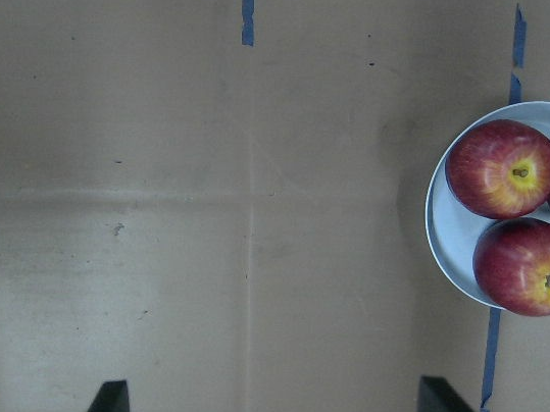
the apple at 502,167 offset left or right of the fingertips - Right by 0.187 m.
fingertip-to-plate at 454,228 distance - 0.323 m.
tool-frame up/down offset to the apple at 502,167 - Up by 0.074 m.
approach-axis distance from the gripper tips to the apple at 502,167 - 0.204 m.
